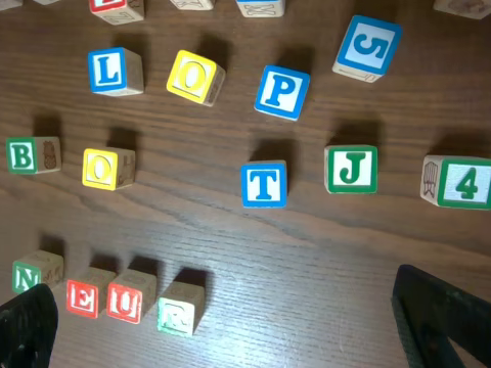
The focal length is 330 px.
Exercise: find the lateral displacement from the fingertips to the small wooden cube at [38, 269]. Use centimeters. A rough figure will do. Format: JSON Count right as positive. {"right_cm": -15}
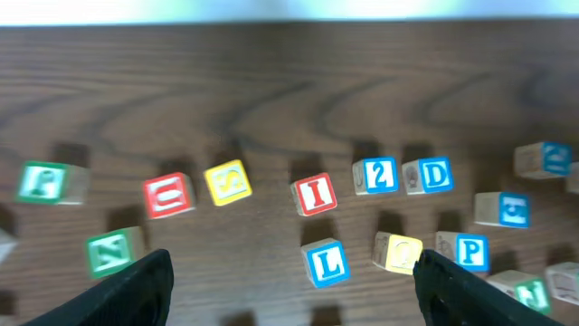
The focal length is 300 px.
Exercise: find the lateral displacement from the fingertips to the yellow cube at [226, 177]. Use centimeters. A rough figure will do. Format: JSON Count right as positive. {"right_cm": -5}
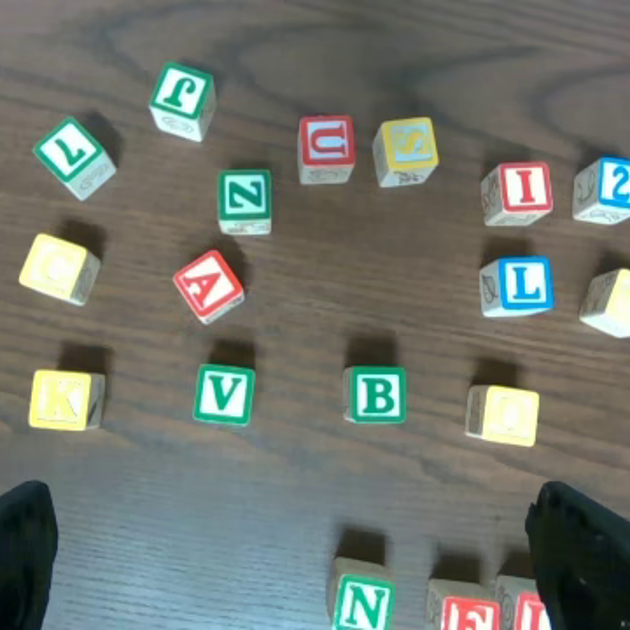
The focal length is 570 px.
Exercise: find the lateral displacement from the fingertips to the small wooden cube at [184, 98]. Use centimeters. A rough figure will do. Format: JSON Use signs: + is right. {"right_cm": -6}
